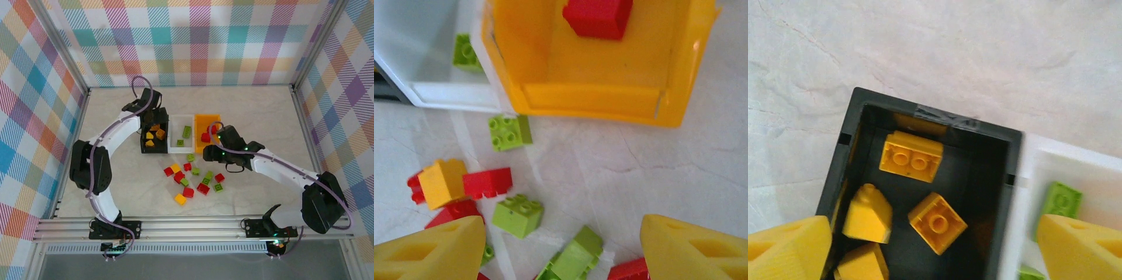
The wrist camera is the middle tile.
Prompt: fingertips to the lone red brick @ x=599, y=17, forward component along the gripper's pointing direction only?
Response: 110 mm

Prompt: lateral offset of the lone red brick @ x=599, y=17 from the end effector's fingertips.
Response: right 26 mm

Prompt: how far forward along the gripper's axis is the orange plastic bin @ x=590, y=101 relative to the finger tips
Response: 82 mm

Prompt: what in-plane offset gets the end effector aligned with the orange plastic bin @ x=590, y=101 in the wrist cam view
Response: right 19 mm / up 28 mm

